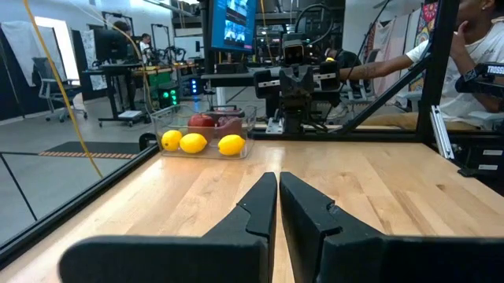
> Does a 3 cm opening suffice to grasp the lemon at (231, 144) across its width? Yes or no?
No.
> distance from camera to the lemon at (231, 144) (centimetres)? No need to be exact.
62 cm.
